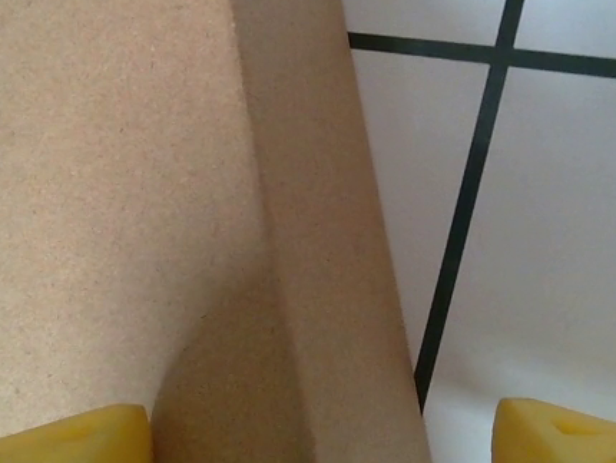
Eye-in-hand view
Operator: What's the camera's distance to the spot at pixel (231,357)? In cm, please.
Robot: 8.8
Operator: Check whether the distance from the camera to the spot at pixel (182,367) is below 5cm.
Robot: no
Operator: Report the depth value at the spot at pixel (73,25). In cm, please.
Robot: 10.5
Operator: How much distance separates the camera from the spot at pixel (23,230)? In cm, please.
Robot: 11.1
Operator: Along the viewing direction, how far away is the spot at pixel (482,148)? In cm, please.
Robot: 12.3
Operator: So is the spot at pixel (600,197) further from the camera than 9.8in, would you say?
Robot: no
